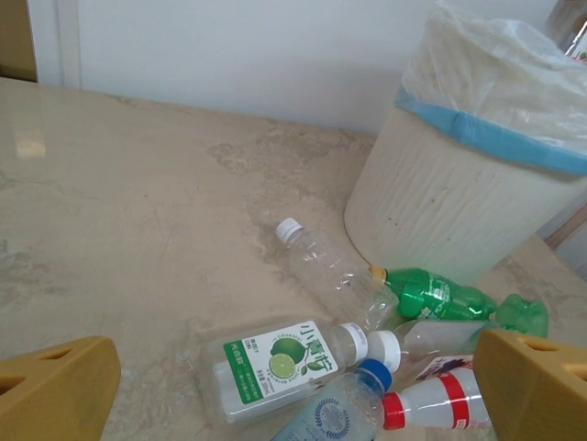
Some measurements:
Q1. To crop this photo so the Calamansi bottle at column 258, row 371 stays in but the crushed green bottle at column 426, row 294 is cut off, which side should I trim from, left or right?
1. left 2. right
A1. 2. right

Q2. If two balls were rolled at equal speed straight from the camera, one to the crushed green bottle at column 426, row 294 and one to the blue-capped bottle at column 345, row 411, which object would be hit first, the crushed green bottle at column 426, row 294 or the blue-capped bottle at column 345, row 411?
1. the crushed green bottle 2. the blue-capped bottle
A2. 2. the blue-capped bottle

Q3. In a horizontally flipped copy of this photo, which side of the Calamansi bottle at column 258, row 371 would the crushed green bottle at column 426, row 294 be on: right or left?
1. left 2. right
A3. 1. left

Q4. If the rule is 'grab the blue-capped bottle at column 345, row 411 unless it is farther from the camera than the crushed green bottle at column 426, row 294', should the blue-capped bottle at column 345, row 411 be grabbed?
1. yes 2. no
A4. 1. yes

Q5. Suppose the picture were reflected as in a mirror. Where would the gripper sit relative to the blue-capped bottle at column 345, row 411, right or left?
1. left 2. right
A5. 2. right

